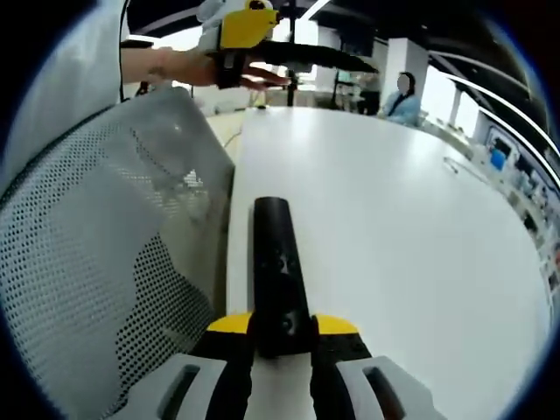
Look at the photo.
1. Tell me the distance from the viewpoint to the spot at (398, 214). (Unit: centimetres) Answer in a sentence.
The spot at (398, 214) has a depth from the camera of 20.6 cm.
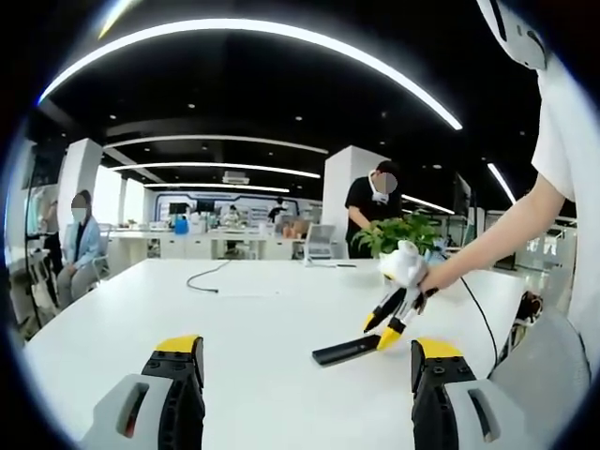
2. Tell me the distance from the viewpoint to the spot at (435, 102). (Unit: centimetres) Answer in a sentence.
The spot at (435, 102) has a depth from the camera of 137.7 cm.
